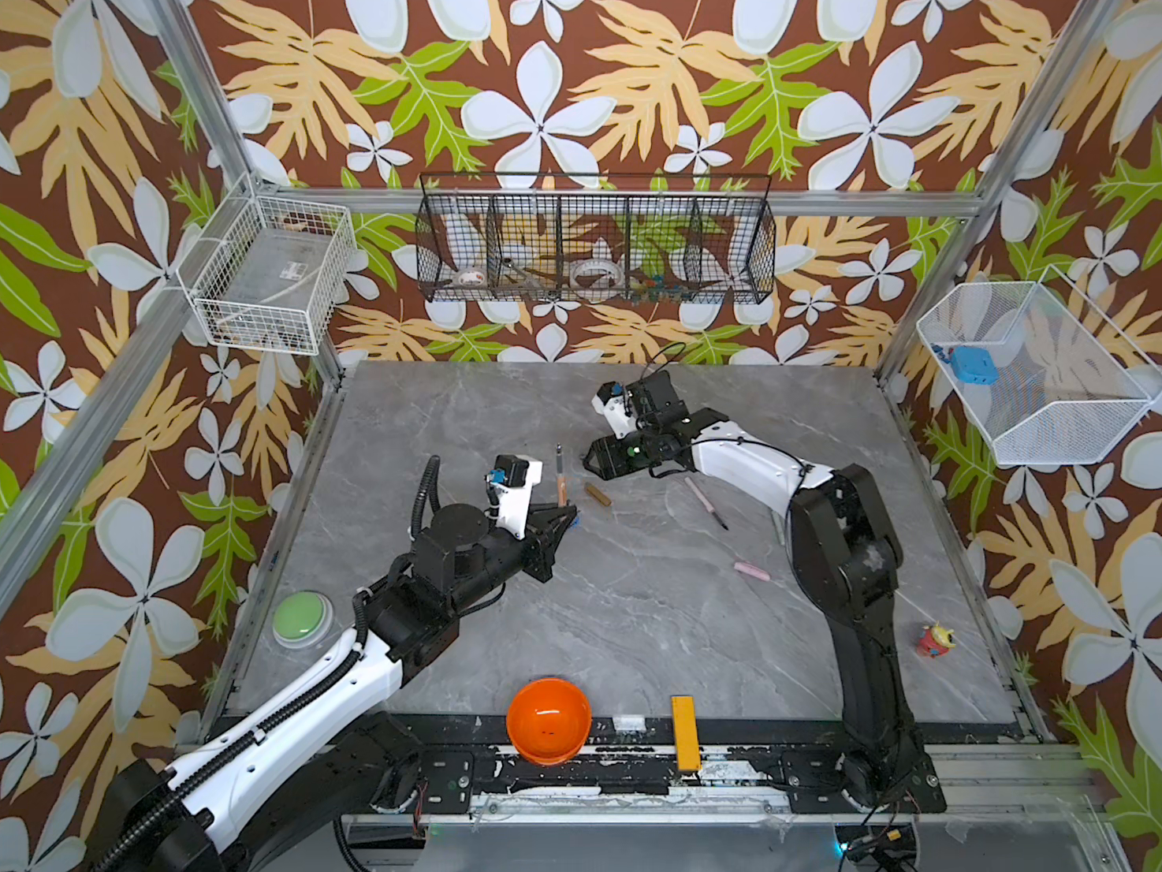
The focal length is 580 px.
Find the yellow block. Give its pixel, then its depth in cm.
(683, 712), 80.3 cm
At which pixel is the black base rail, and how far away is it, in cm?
(479, 756), 78.2 cm
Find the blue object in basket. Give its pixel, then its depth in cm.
(970, 363), 87.4 cm
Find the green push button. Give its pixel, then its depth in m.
(299, 615), 0.881 m
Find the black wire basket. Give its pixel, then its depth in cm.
(580, 236), 98.8 cm
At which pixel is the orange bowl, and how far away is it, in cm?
(549, 720), 78.4 cm
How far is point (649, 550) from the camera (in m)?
0.977
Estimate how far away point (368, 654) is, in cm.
52.7
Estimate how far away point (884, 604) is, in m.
0.598
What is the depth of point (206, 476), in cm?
85.1
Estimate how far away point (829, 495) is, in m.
0.606
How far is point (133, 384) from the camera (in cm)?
67.3
